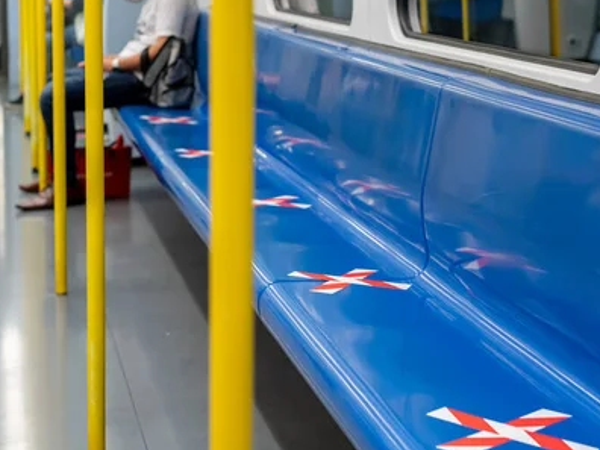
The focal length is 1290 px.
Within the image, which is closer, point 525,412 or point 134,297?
point 525,412

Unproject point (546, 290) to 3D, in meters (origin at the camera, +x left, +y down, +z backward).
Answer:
(-0.47, 0.12, -2.45)

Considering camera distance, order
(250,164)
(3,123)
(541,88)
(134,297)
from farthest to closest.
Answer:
(3,123) → (134,297) → (541,88) → (250,164)

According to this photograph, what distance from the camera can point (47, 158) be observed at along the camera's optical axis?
673 centimetres

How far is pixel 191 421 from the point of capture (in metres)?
3.46

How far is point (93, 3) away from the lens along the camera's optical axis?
2.97 metres

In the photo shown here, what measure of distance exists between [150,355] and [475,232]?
1.54 meters

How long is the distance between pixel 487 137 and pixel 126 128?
3.86 metres

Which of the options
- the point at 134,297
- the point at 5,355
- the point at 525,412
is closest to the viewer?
the point at 525,412

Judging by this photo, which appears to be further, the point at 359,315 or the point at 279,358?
the point at 279,358

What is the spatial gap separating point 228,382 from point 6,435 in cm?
192

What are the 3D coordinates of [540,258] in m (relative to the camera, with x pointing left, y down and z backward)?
(-0.46, 0.06, -2.48)

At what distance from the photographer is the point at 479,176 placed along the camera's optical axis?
9.28ft

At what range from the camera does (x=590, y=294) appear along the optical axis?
7.42ft

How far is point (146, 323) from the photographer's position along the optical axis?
14.6ft

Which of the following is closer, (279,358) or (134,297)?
(279,358)

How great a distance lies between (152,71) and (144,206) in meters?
0.68

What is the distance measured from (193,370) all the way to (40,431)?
64 cm

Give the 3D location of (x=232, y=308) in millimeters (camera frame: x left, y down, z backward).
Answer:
(81, 100, -1553)

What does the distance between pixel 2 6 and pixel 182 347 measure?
1039 cm

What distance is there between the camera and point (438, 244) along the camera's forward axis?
10.1 feet

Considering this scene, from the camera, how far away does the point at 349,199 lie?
3899mm

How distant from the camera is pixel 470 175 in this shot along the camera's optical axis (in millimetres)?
2876
